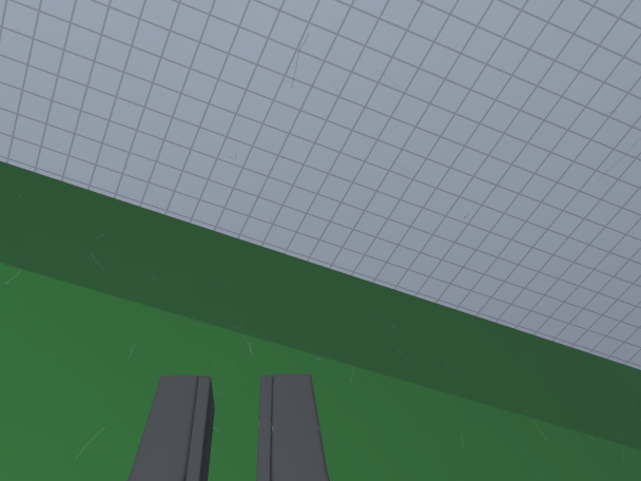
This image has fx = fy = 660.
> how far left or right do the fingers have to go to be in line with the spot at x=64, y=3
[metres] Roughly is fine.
From here, 0.09 metres left.
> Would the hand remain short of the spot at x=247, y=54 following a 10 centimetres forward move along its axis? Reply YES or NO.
YES.
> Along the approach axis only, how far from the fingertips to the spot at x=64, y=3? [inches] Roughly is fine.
It's 9 inches.
